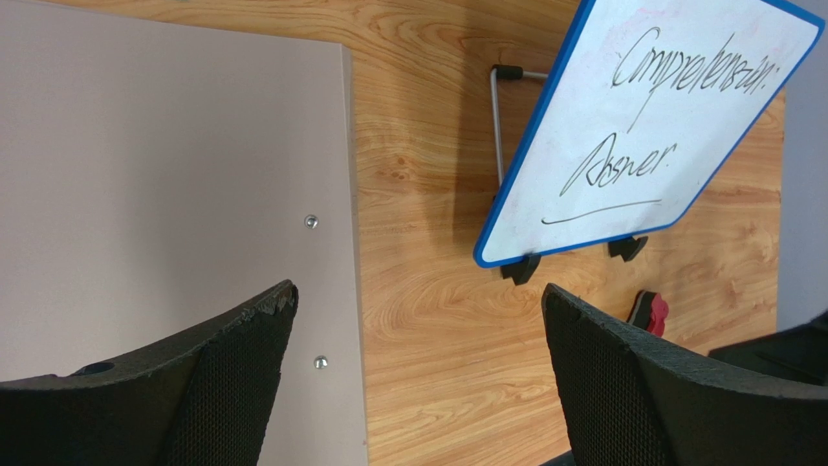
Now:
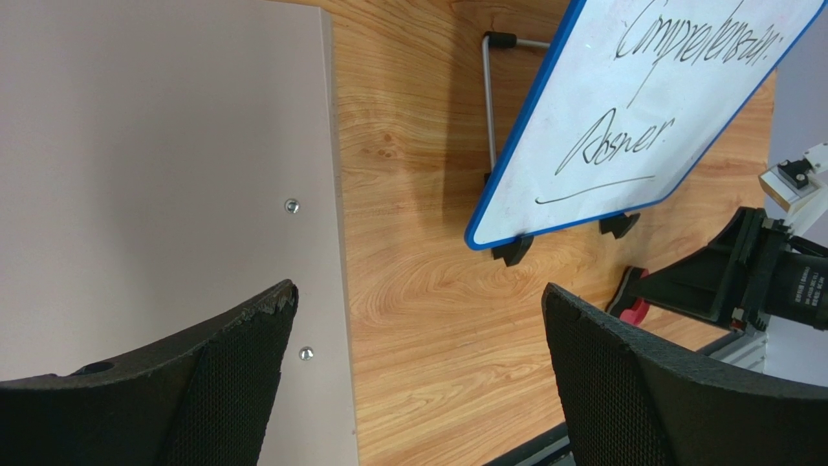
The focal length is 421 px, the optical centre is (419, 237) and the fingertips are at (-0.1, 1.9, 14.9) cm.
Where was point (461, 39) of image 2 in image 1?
[470, 71]
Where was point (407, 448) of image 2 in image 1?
[417, 464]
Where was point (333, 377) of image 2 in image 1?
[346, 387]
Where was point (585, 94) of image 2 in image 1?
[585, 119]
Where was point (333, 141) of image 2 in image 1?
[350, 163]
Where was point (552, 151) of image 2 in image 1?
[555, 172]
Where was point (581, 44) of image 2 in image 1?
[578, 74]
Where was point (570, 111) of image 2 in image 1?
[571, 135]
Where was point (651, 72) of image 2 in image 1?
[648, 99]
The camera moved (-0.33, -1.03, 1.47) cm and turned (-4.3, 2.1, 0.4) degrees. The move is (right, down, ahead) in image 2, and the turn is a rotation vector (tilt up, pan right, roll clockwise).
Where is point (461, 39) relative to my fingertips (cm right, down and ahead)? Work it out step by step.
Same point in image 1: (470, 71)
Lens distortion: small
Corrected for the turn = (470, 71) rotated by (4.3, -2.1, -0.4) degrees = (455, 34)
Shift in x = 455 − 461 = -6 px, too small to triangulate
Depth by eye ≈ 30.5 cm
Right of the camera = (x − centre x) × depth ÷ focal length = (461 − 419) × 30.5 ÷ 421 = 3.0 cm
Down from the camera = (y − centre y) × depth ÷ focal length = (39 − 237) × 30.5 ÷ 421 = -14.3 cm
Offset = (right, down, depth) − fingertips = (3.0, -14.3, 30.5) − (-0.1, 1.9, 14.9) = (3.1, -16.2, 15.6) cm
Would the fingertips close on that exact spot? no
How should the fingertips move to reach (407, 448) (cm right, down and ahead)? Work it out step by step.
Same point in image 1: (417, 464)
Lens distortion: small
Corrected for the turn = (417, 464) rotated by (4.3, -2.1, -0.4) degrees = (403, 425)
Shift in y = 425 − 448 = -23 px
Pixels from centre = 425 − 237 = 188 px
Depth = (focal length × move down − pixels from centre × move ahead) ÷ shift = (421 × (-1.03) − 188 × 1.47) ÷ (-23) = (-433.63 − 276.36) ÷ (-23) = -709.99 ÷ (-23) = 30.9 cm
Right of the camera = (x − centre x) × depth ÷ focal length = (407 − 419) × 30.9 ÷ 421 = -0.9 cm
Down from the camera = (y − centre y) × depth ÷ focal length = (448 − 237) × 30.9 ÷ 421 = 15.5 cm
Offset = (right, down, depth) − fingertips = (-0.9, 15.5, 30.9) − (-0.1, 1.9, 14.9) = (-0.8, 13.6, 16.0) cm
Would the fingertips close on that exact spot? no
